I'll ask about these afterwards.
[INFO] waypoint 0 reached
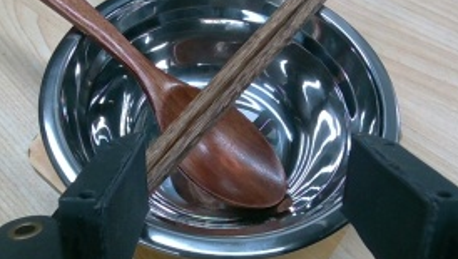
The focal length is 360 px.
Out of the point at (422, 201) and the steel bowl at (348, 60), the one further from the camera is the steel bowl at (348, 60).
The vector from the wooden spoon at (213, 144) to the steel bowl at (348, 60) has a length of 7 centimeters.
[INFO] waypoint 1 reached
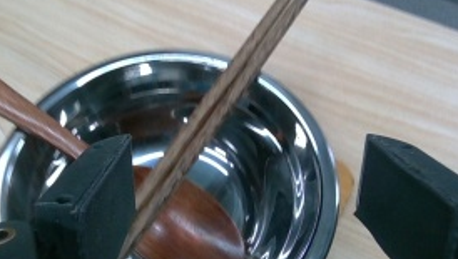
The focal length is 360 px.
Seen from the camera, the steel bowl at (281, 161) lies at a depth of 17 centimeters.
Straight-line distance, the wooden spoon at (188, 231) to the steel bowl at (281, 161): 5 centimeters.
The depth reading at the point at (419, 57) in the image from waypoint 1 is 27 centimeters.
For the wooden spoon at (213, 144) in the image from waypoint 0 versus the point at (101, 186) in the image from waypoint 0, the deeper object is the wooden spoon at (213, 144) in the image from waypoint 0.
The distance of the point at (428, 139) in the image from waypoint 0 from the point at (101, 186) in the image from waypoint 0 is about 18 centimeters.
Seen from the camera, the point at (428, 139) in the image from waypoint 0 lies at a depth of 20 centimeters.
